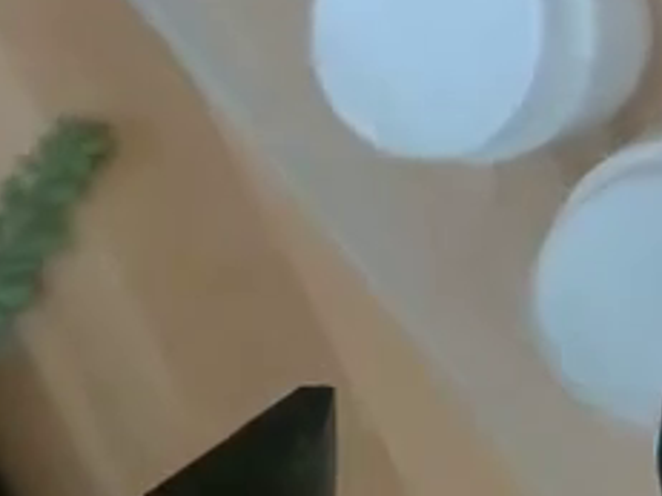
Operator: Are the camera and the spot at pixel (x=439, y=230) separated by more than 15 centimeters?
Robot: yes
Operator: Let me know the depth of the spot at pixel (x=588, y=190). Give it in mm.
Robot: 125 millimeters
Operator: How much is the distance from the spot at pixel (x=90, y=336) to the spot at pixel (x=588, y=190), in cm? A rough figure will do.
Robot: 18 centimeters
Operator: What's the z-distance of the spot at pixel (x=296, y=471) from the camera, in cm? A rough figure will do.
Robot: 8 centimeters
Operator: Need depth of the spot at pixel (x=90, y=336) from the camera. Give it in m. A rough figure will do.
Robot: 0.27 meters
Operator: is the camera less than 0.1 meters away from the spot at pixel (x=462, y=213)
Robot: no
